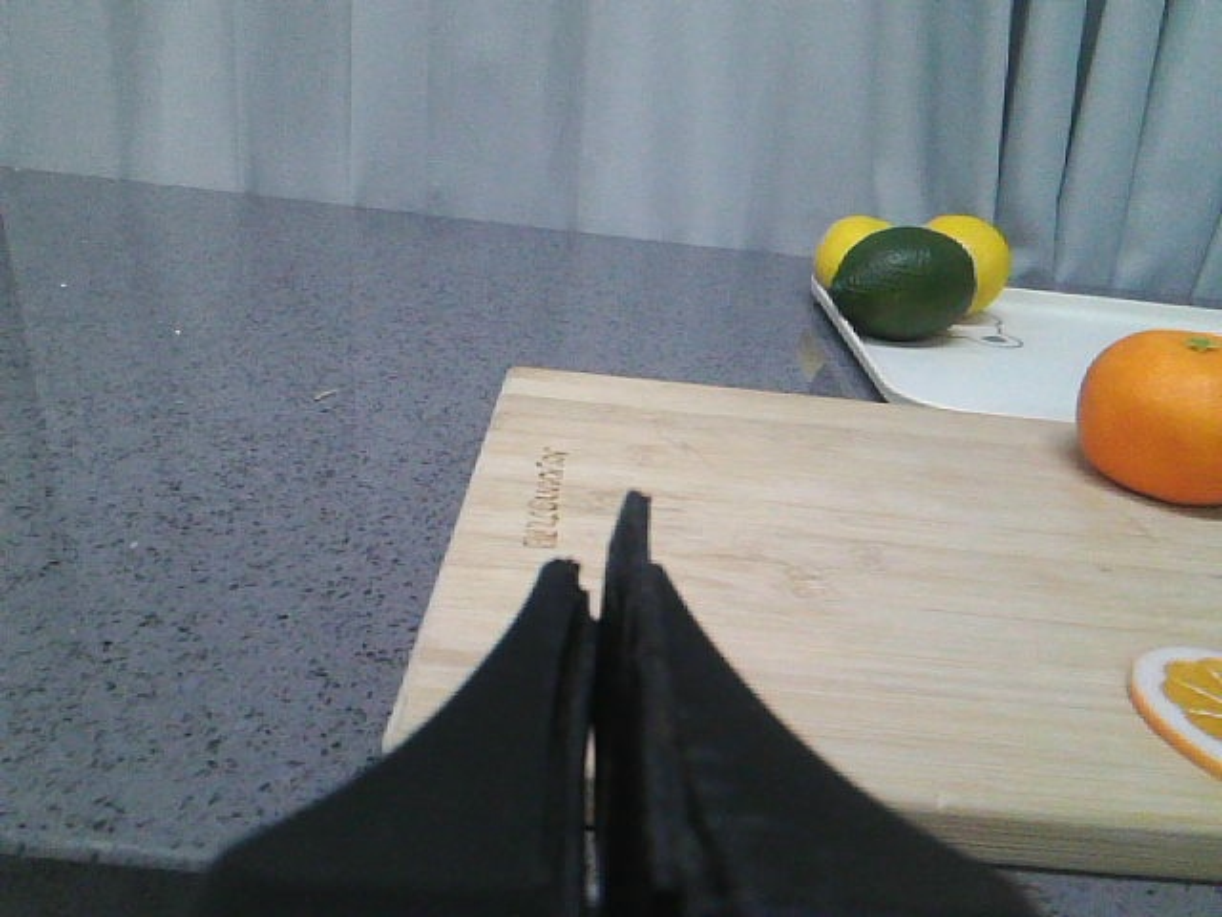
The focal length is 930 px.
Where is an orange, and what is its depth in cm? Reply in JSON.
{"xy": [1152, 390], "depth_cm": 34.6}
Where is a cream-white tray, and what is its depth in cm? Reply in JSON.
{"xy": [1016, 362], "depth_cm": 54.7}
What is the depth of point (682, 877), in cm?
6.3
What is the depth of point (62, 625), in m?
0.248
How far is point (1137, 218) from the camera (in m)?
0.768
